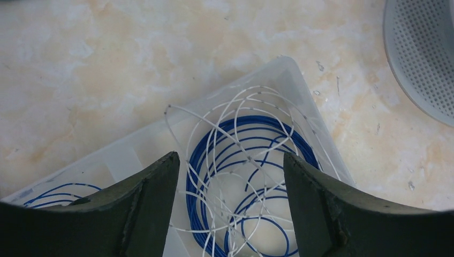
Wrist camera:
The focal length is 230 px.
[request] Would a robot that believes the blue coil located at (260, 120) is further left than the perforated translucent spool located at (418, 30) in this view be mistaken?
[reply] No
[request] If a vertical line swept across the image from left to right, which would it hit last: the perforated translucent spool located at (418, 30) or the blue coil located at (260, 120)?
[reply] The perforated translucent spool
